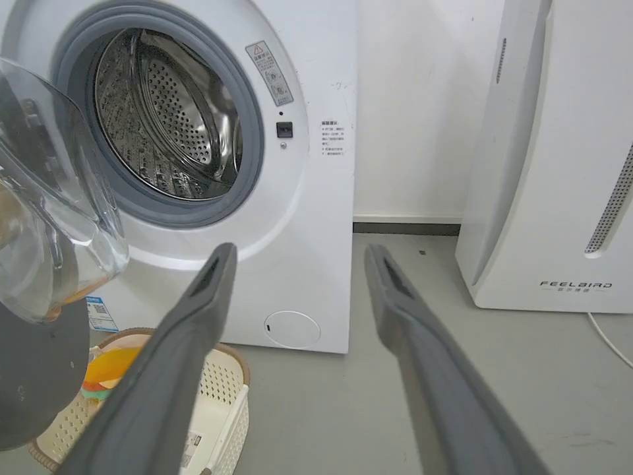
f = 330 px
What is the distance between the camera and the point at (620, 353)? [millimeters] Number only.
698
Let me know the depth of the point at (535, 300). [millimeters] Number only.
768
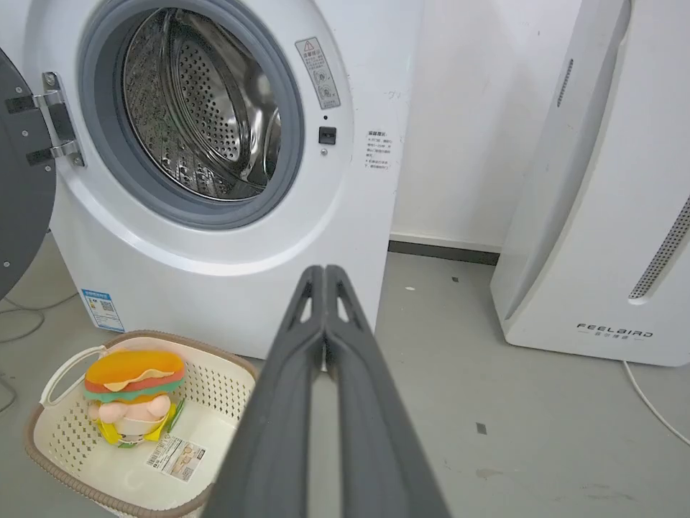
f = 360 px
What is the distance between the camera and the point at (479, 476)? [millimeters] Number only.
597
Let me know the depth of the point at (206, 459). [millimeters] Number only.
568
